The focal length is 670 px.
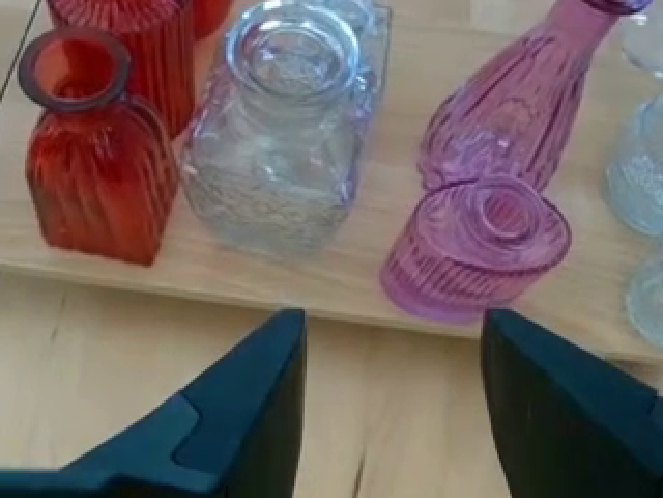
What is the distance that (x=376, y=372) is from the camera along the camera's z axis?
1.191ft

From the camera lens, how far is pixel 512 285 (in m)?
0.287

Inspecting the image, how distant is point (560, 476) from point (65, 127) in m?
0.217

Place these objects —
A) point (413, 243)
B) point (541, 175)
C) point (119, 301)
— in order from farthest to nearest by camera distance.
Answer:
1. point (119, 301)
2. point (541, 175)
3. point (413, 243)

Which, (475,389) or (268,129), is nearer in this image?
(268,129)

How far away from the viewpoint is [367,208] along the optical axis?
0.350 meters

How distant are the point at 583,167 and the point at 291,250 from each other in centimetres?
18.6

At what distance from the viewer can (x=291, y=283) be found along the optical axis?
0.327m

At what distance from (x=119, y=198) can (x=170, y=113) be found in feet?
0.213

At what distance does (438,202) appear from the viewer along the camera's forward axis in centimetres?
28.0

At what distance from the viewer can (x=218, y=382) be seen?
3.08 inches

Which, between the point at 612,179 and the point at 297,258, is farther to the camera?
the point at 612,179

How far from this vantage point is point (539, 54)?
27.9 cm

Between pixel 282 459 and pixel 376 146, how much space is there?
0.296 meters

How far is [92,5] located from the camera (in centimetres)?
25.8

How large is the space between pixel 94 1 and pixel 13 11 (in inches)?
7.88

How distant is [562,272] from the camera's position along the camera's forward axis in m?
0.354

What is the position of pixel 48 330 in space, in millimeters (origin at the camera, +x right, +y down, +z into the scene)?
(-145, 42, 344)

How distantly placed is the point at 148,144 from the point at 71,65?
49mm

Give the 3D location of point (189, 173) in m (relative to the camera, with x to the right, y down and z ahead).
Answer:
(-0.054, -0.029, 0.252)

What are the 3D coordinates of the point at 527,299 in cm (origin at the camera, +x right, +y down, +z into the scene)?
(10.0, 2.6, 34.5)

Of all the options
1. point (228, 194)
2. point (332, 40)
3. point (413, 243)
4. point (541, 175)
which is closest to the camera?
point (332, 40)

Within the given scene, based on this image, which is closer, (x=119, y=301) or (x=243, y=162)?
(x=243, y=162)
